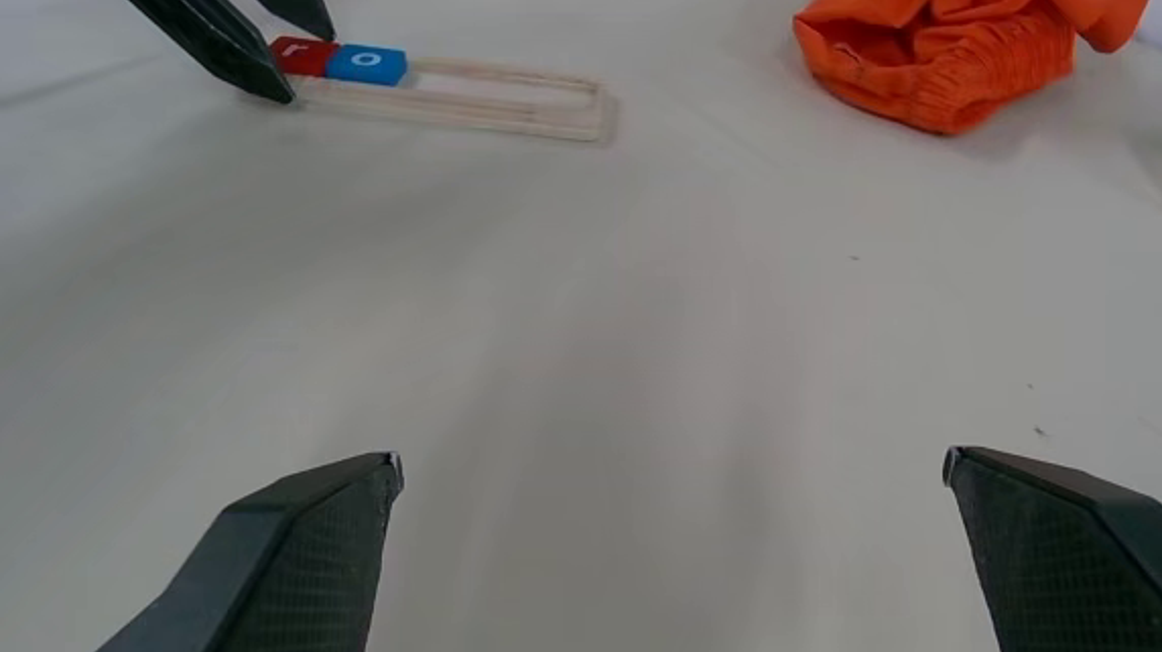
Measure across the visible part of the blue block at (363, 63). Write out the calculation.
Actual size: about 3.4 cm
Endpoints: (331, 60), (408, 69)
Size in pixels = sqrt((408 - 331)^2 + (69 - 60)^2) = 78 px
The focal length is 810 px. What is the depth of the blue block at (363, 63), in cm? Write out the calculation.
Distance from the camera = focal length * actual size / size in pixels = 810 * 3.4 / 78 = 35.3 cm
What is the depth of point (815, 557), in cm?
23.2
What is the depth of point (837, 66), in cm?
45.2
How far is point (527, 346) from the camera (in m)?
0.287
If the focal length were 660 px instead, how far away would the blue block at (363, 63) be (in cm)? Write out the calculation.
Distance from the camera = focal length * actual size / size in pixels = 660 * 3.4 / 78 = 28.8 cm
